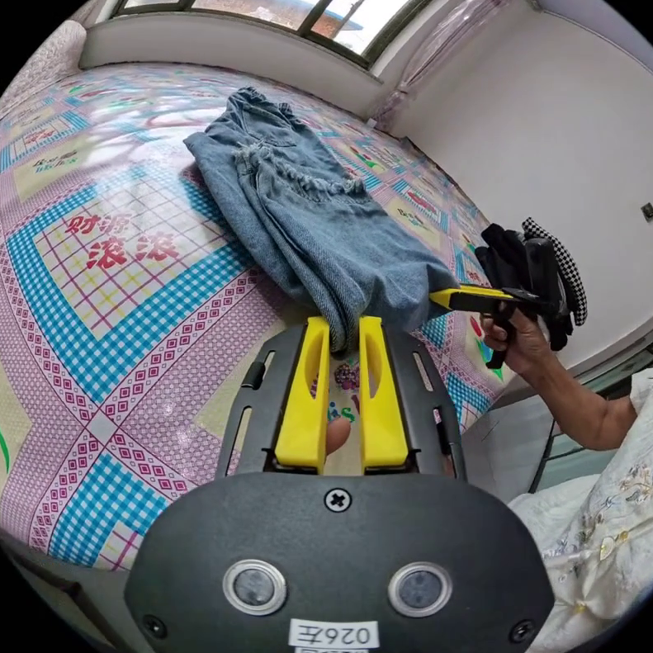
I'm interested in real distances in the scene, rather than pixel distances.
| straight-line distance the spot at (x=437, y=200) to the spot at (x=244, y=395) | 108.6 cm |
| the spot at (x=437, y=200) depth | 84.8 cm |
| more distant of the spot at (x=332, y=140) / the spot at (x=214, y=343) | The spot at (x=332, y=140) |
